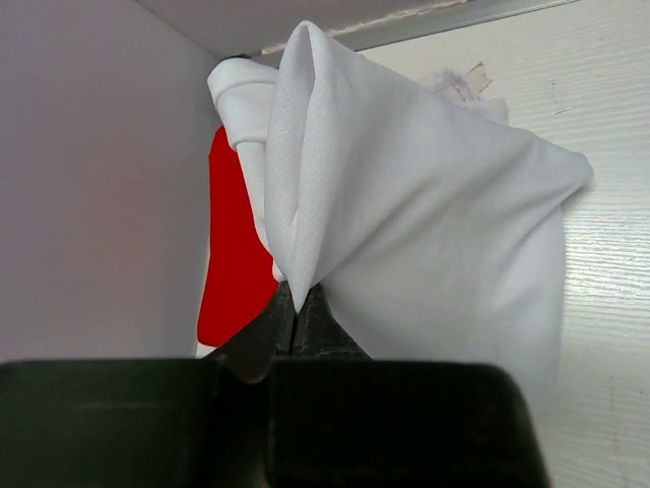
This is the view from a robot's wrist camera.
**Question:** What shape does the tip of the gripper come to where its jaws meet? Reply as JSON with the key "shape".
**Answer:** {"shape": "pointed"}

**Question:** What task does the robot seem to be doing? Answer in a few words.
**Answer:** picking up a cloth

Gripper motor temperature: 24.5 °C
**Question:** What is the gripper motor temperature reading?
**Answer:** The gripper motor temperature is 24.5 °C.

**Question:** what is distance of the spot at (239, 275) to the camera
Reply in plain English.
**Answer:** Its depth is about 15.2 inches.

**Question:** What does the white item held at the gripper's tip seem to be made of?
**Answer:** It seems to be made of soft fabric.

